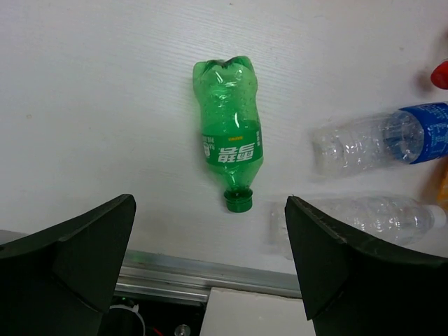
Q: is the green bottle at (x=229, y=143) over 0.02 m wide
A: yep
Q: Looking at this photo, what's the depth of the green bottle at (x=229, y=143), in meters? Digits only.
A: 0.256
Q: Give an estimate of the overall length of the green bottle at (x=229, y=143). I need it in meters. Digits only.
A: 0.155
